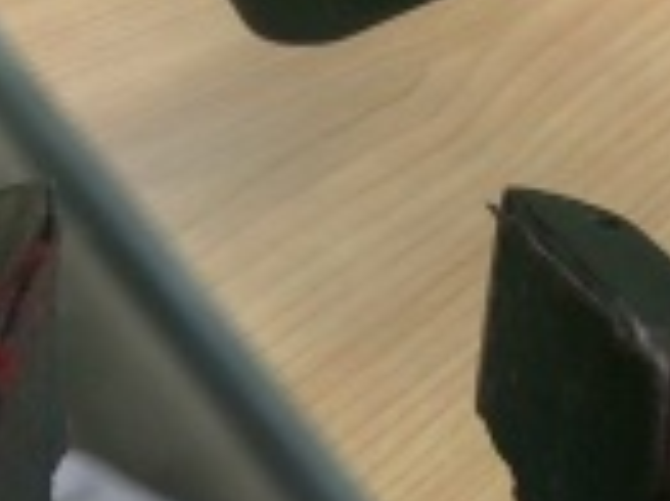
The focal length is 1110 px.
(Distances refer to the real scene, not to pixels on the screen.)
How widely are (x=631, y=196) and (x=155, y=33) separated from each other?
14.4 cm

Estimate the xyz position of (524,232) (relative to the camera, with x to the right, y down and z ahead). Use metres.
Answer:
(0.016, -0.002, 0.099)

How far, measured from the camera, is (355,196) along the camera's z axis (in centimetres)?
29.4

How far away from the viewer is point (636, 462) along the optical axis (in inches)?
3.20

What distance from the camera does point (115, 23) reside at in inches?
11.61

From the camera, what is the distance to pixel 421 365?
0.901 feet

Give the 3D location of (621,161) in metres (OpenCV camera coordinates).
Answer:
(0.082, -0.026, 0.339)

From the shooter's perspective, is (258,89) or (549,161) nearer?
(258,89)

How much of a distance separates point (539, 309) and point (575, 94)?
262 millimetres

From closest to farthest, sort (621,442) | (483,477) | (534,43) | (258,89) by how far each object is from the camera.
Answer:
(621,442), (483,477), (258,89), (534,43)

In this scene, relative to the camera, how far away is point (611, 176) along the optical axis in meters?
0.334

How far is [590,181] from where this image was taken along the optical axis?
330 millimetres

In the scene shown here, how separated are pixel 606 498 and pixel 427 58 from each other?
258 millimetres

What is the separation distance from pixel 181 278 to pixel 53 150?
2.8 centimetres

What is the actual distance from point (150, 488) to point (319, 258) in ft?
0.389

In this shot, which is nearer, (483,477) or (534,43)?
(483,477)

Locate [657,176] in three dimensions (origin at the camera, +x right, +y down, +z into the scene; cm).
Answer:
(9.2, -2.2, 34.1)

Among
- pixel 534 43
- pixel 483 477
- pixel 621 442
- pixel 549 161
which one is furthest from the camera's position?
pixel 534 43

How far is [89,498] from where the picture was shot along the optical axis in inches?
5.55

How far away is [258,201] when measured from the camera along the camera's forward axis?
281 mm

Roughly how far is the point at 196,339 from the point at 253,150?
0.455 feet

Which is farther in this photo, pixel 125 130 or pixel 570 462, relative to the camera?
pixel 125 130

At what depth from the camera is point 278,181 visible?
0.943ft
